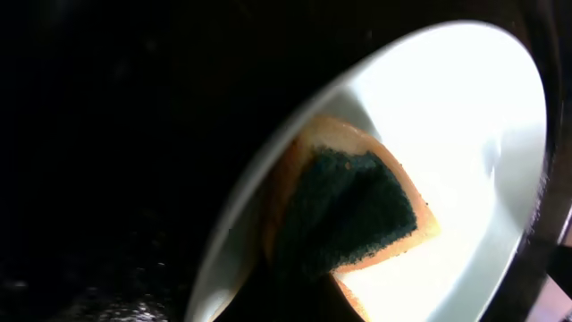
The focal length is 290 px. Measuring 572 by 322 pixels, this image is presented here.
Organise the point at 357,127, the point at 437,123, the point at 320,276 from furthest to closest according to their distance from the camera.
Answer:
1. the point at 437,123
2. the point at 357,127
3. the point at 320,276

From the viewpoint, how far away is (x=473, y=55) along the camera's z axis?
0.111 m

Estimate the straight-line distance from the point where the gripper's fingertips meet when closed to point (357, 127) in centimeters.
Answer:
5.2

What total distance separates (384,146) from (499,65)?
6.2cm

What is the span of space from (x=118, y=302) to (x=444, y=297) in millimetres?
178

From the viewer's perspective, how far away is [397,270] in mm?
142

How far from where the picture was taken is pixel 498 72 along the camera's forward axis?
12.1cm

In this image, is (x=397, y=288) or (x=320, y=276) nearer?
(x=320, y=276)

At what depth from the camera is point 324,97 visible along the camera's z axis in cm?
8.9

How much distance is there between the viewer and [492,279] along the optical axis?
7.10 inches

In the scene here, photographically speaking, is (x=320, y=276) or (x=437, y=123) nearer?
(x=320, y=276)

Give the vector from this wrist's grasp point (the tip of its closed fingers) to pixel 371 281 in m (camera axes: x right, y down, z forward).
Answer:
(0.039, 0.022, 0.039)

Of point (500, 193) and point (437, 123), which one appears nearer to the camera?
point (437, 123)

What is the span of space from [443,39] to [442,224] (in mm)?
93

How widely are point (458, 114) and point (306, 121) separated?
0.078 metres

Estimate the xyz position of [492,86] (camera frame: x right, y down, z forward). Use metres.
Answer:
(0.088, -0.033, 0.124)

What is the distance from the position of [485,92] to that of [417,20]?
54 millimetres

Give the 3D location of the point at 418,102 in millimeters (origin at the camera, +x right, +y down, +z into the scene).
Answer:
(50, -23, 111)

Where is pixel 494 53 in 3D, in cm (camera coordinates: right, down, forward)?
(8.2, -4.3, 11.4)

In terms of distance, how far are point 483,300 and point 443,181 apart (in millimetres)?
102

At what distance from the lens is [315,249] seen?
82 millimetres

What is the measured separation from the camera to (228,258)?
88 millimetres

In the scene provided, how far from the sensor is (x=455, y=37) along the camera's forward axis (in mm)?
103

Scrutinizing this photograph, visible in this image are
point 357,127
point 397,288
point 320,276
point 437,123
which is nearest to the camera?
point 320,276

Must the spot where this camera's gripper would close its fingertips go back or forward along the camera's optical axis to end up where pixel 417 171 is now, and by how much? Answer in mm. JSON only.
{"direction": "forward", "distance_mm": 30}

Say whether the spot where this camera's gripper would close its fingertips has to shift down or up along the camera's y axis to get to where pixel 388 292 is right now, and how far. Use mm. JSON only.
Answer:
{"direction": "down", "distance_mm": 31}

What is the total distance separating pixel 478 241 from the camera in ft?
0.575
